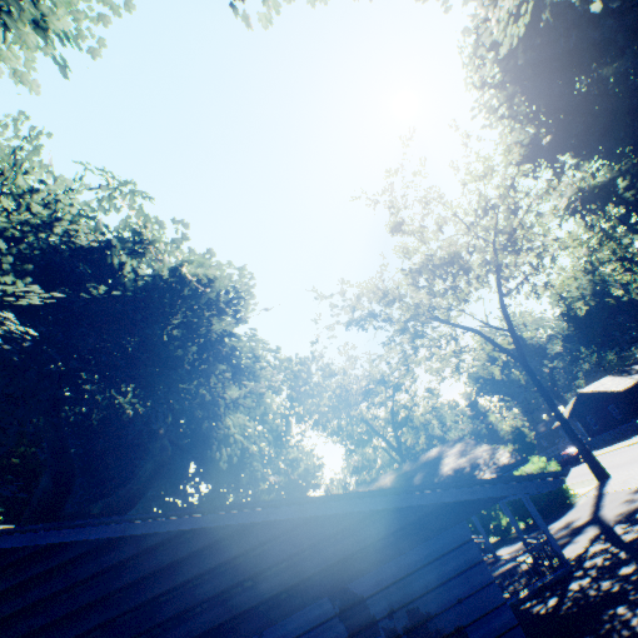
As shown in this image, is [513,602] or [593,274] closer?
[513,602]

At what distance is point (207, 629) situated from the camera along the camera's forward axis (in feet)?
15.3

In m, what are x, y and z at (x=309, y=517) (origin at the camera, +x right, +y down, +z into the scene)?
(-0.10, 2.56, 5.15)

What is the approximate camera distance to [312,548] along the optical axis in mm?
4972

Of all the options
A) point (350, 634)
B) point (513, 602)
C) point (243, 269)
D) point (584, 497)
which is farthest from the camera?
point (584, 497)

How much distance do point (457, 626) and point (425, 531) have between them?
101cm

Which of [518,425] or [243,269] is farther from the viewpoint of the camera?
[518,425]

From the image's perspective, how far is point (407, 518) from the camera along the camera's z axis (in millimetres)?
5042

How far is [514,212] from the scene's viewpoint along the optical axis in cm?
2691

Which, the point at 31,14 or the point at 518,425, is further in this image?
the point at 518,425

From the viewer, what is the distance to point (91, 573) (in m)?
5.06

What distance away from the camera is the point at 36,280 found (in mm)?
16728

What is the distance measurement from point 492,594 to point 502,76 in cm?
3518

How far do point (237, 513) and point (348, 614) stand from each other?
175 centimetres

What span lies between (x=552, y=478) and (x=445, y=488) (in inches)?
50.9

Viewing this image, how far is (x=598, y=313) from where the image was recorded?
61.5 meters

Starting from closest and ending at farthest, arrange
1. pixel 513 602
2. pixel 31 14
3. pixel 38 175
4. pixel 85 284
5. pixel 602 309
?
1. pixel 31 14
2. pixel 513 602
3. pixel 38 175
4. pixel 85 284
5. pixel 602 309

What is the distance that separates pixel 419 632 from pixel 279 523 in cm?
203

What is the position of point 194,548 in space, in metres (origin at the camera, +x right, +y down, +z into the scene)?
(-1.53, 2.87, 5.09)

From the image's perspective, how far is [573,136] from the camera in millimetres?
24345

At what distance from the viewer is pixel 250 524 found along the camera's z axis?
16.9 ft

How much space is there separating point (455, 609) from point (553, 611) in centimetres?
919

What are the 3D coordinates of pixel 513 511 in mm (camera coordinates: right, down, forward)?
(12163, 11988, 23929)
